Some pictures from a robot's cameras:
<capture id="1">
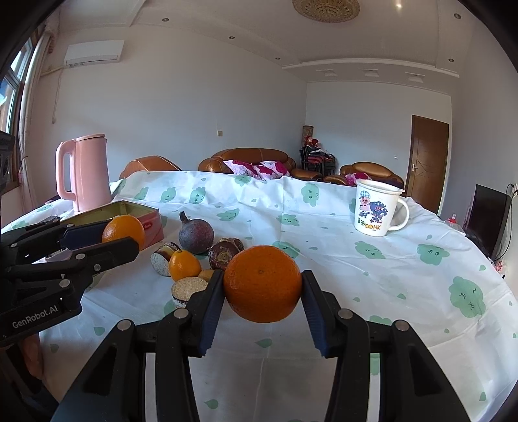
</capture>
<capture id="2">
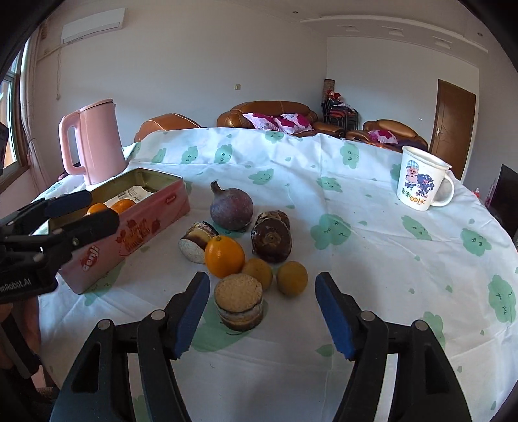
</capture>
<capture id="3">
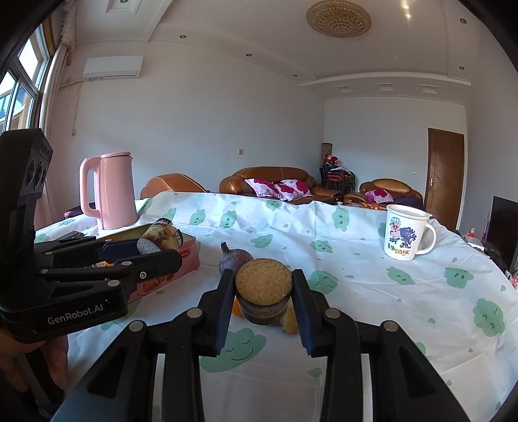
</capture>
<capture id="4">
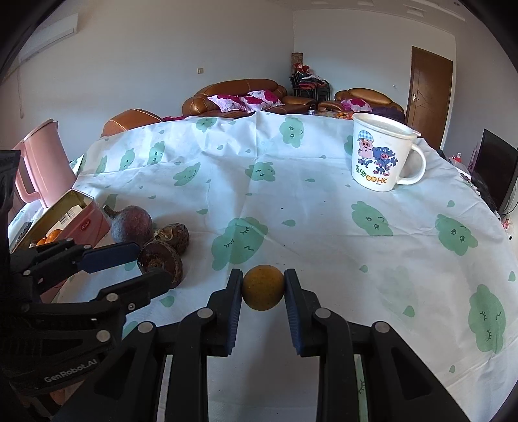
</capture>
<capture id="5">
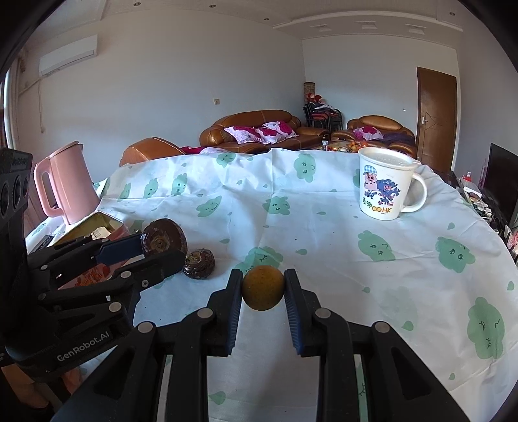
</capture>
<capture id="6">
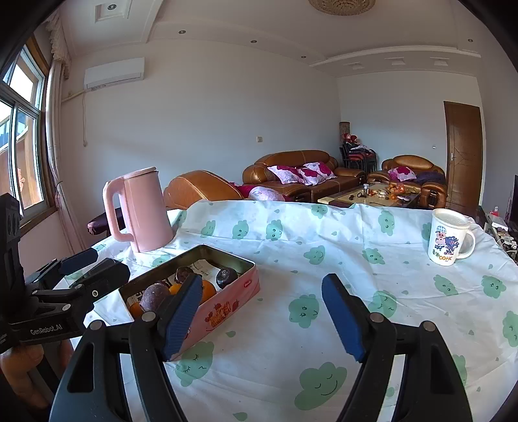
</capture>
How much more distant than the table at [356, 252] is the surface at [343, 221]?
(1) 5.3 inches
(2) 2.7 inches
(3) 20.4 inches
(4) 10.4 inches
(2) 2.7 inches
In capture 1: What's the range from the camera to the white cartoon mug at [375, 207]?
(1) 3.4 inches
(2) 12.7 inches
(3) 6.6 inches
(2) 12.7 inches
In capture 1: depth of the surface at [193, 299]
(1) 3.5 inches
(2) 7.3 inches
(1) 3.5 inches
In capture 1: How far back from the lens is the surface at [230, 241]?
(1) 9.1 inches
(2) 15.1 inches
(1) 9.1 inches
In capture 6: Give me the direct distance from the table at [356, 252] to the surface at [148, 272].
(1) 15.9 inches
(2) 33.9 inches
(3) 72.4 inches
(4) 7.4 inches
(1) 15.9 inches
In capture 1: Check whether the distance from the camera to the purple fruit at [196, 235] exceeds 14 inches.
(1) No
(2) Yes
(1) No
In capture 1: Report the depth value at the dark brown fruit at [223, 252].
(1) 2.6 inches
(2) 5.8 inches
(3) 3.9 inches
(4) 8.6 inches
(4) 8.6 inches
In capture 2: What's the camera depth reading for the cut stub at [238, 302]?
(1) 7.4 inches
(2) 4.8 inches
(2) 4.8 inches
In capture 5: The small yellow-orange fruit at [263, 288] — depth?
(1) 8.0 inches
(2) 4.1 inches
(2) 4.1 inches
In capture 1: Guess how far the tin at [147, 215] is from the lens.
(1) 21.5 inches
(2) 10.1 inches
(2) 10.1 inches
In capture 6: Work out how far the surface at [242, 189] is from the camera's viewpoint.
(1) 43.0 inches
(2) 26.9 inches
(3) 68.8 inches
(3) 68.8 inches
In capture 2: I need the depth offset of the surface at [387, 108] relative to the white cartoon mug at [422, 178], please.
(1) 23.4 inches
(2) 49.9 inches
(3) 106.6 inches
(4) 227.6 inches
(3) 106.6 inches
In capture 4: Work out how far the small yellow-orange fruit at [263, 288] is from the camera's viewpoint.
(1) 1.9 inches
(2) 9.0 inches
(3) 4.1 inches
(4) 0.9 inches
(3) 4.1 inches
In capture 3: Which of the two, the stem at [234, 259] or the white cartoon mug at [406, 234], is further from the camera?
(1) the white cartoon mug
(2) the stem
(1) the white cartoon mug
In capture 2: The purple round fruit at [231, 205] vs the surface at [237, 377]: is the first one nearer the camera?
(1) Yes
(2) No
(2) No
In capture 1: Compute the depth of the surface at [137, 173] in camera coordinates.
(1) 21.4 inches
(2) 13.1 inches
(1) 21.4 inches
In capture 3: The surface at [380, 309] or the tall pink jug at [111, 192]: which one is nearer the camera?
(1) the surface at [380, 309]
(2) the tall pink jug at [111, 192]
(1) the surface at [380, 309]
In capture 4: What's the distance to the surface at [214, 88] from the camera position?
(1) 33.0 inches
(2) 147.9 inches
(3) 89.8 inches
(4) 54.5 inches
(3) 89.8 inches
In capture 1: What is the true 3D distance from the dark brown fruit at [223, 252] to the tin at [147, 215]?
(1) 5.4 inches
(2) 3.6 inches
(1) 5.4 inches
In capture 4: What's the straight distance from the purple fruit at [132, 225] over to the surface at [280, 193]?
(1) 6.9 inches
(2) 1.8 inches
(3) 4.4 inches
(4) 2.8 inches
(1) 6.9 inches
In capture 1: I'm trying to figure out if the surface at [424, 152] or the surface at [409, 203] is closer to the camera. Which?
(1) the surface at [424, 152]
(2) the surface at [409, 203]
(2) the surface at [409, 203]
